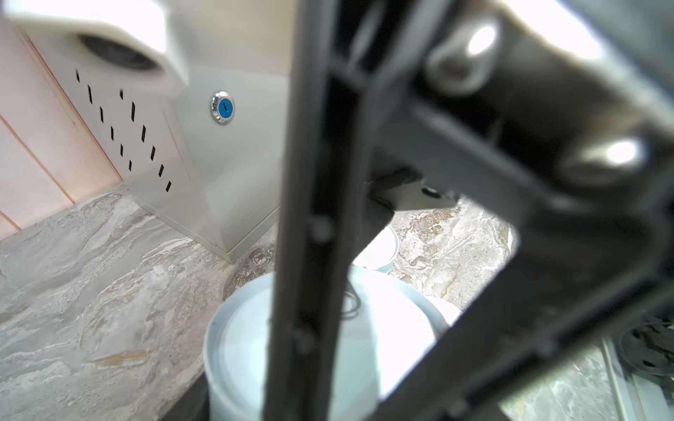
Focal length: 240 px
From the lens, point (143,375) is about 22.1 cm away.
Measured from the camera, point (101,280) is 28.7 cm away.
Looking through the camera, point (385,255) is about 25.4 cm away.
